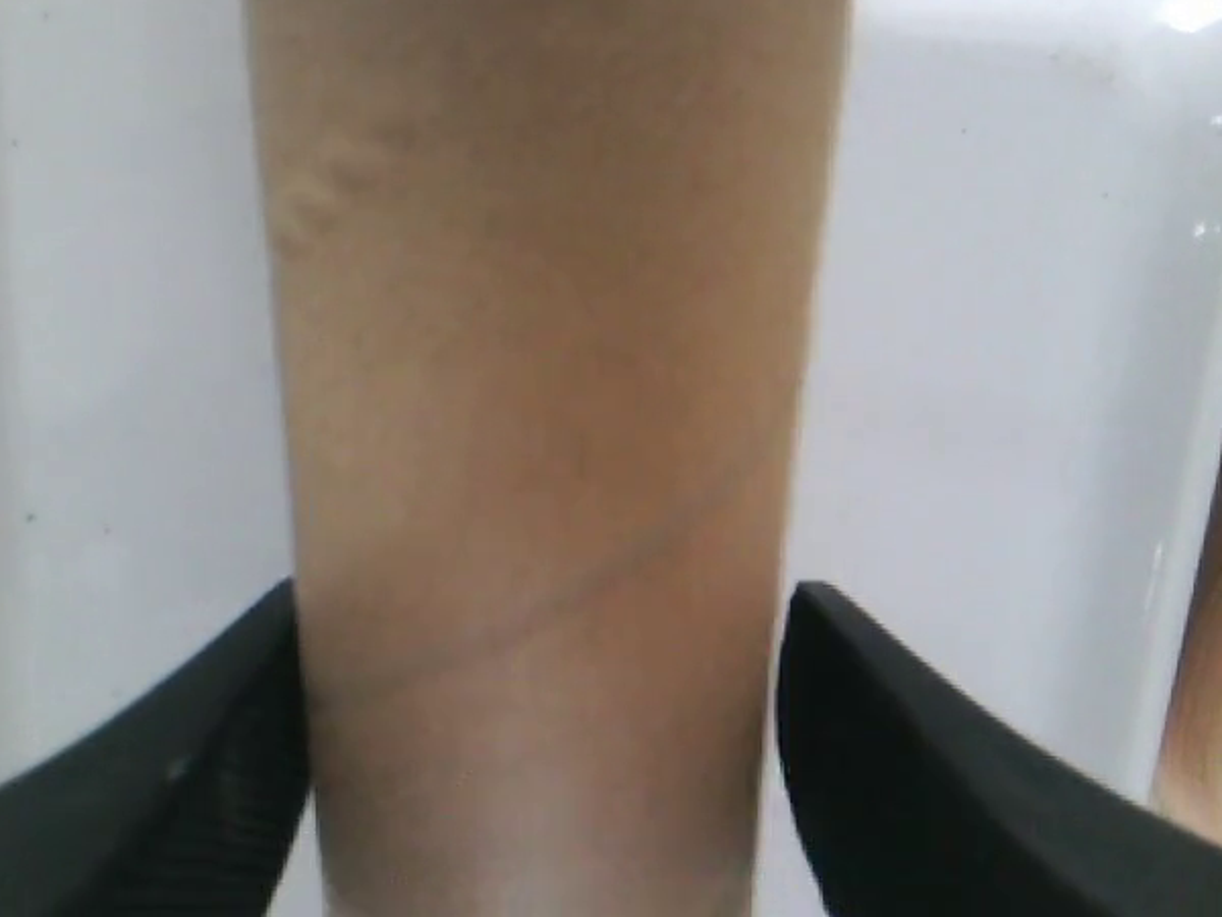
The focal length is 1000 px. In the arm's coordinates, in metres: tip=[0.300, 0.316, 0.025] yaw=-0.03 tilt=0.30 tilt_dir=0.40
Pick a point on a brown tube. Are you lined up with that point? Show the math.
Brown tube: pixel (544, 151)
Where the gripper would land: (562, 653)
Gap right in the image: about -0.011 m
Gap up in the image: about 0.059 m
Image right, in the arm's axes = (cos(yaw), sin(yaw)) = (cos(-0.03), sin(-0.03)) = (1.000, -0.030)
Image up, in the arm's axes = (-sin(yaw), cos(yaw)) = (0.030, 1.000)
Move = gap right * image right + gap up * image up = -0.011 * (1.000, -0.030) + 0.059 * (0.030, 1.000) = (-0.009, 0.059) m
Target = tip + move = (0.300, 0.316) + (-0.009, 0.059) = (0.291, 0.375) m
Distance to move = sqrt((-0.009)^2 + 0.059^2) = 0.060 m
Lined up (within 0.02 m)? 0.060 >= 0.02, so no
